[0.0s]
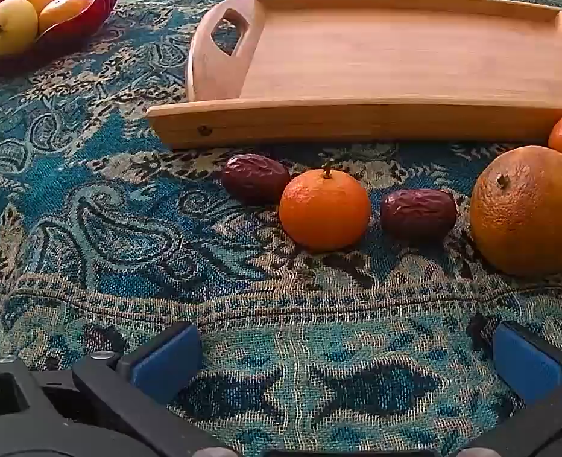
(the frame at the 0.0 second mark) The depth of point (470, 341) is 5.5 inches.
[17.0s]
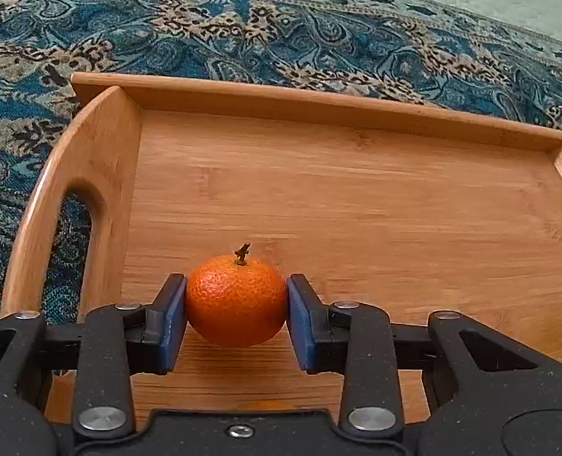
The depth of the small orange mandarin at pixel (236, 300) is 5.4 inches.
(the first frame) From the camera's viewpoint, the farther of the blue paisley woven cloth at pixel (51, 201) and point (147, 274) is the blue paisley woven cloth at pixel (51, 201).
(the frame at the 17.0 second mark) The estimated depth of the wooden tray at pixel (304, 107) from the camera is 10.2 inches.
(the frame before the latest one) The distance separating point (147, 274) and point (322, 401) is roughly 3.5 inches.
